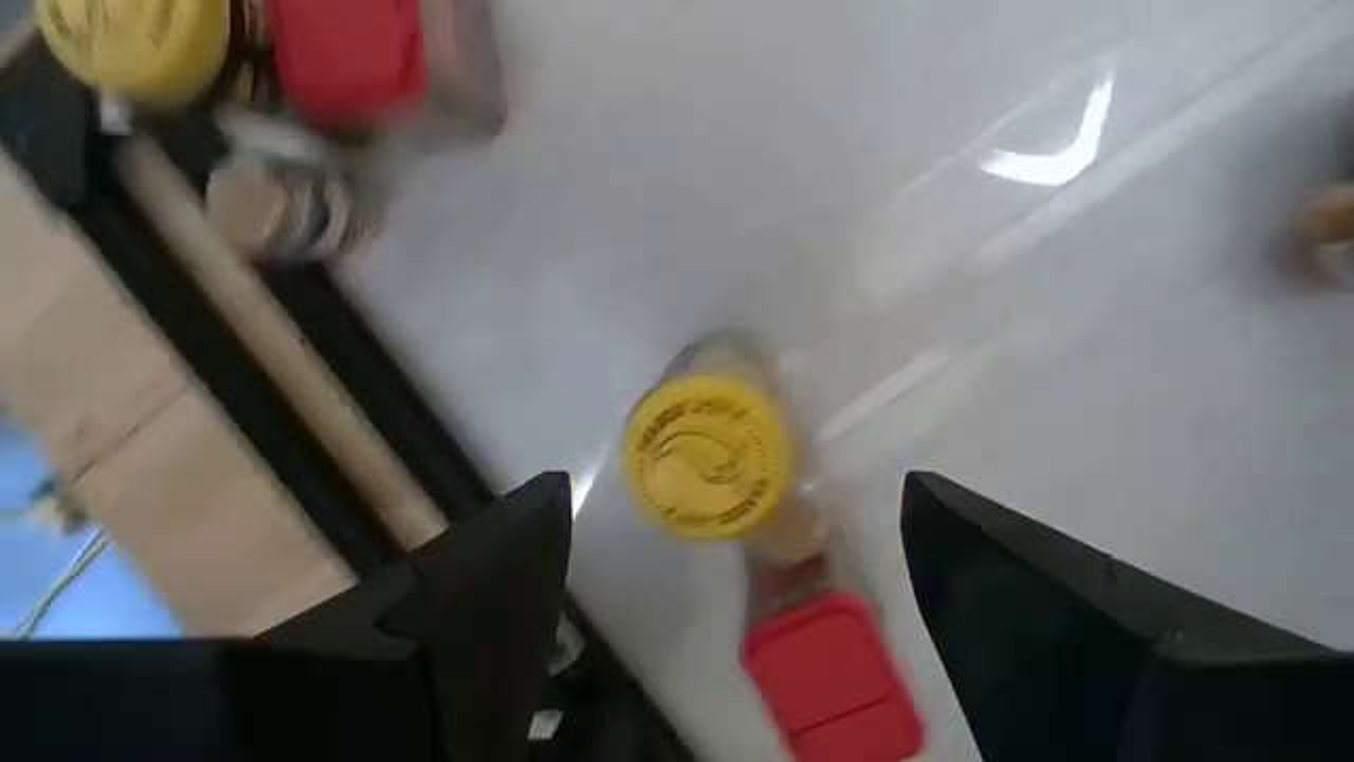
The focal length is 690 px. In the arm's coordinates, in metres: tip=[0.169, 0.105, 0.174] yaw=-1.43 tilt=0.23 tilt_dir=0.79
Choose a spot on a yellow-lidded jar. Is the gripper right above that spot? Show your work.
Yellow-lidded jar: at (707, 458)
Spot straight below the gripper: (759, 418)
Offset right in the image ≈ -0.014 m
Offset up in the image ≈ -0.010 m
Image right, in the arm's axes = (cos(yaw), sin(yaw)) = (cos(-1.43), sin(-1.43)) = (0.140, -0.990)
Image up, in the arm's axes = (-sin(yaw), cos(yaw)) = (0.990, 0.140)
Move = offset right · image right + offset up · image up = -0.014 · (0.140, -0.990) + (-0.010) · (0.990, 0.140) = (-0.012, 0.012) m
New position = tip + move = (0.169, 0.105) + (-0.012, 0.012) = (0.157, 0.117) m
Distance to move = √((-0.012)² + 0.012²) = 0.017 m
Lined up (within 0.02 m)? 0.017 < 0.02, so yes
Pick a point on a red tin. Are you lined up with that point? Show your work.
Red tin: at (834, 676)
Spot straight below the gripper: (759, 418)
Offset right in the image ≈ 0.025 m
Offset up in the image ≈ -0.097 m
Image right, in the arm's axes = (cos(yaw), sin(yaw)) = (cos(-1.43), sin(-1.43)) = (0.140, -0.990)
Image up, in the arm's axes = (-sin(yaw), cos(yaw)) = (0.990, 0.140)
Move = offset right · image right + offset up · image up = 0.025 · (0.140, -0.990) + (-0.097) · (0.990, 0.140) = (-0.093, -0.038) m
New position = tip + move = (0.169, 0.105) + (-0.093, -0.038) = (0.076, 0.067) m
Distance to move = √((-0.093)² + (-0.038)²) = 0.100 m
Lined up (within 0.02 m)? 0.100 ≥ 0.02, so no
